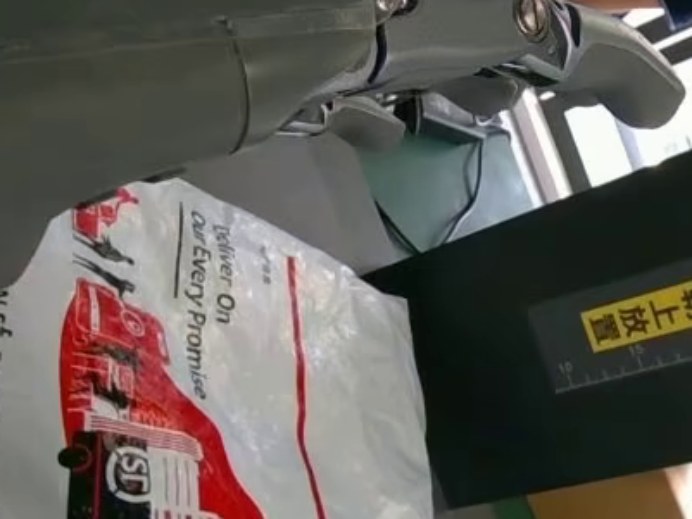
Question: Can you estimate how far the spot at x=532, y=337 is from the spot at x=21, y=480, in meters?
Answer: 0.246

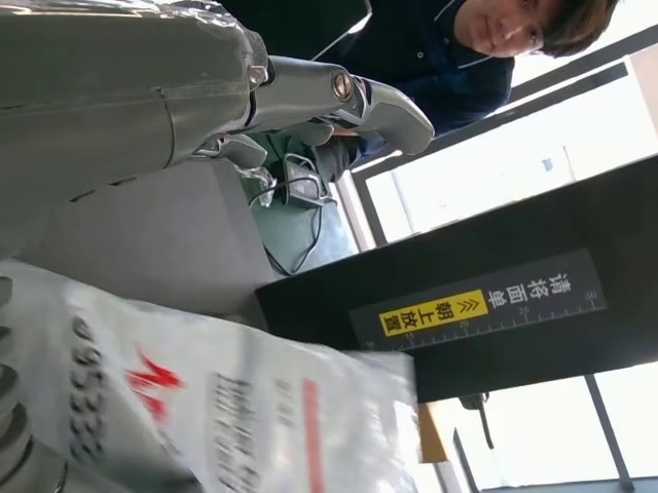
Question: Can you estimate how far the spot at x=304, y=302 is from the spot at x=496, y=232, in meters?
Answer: 0.180

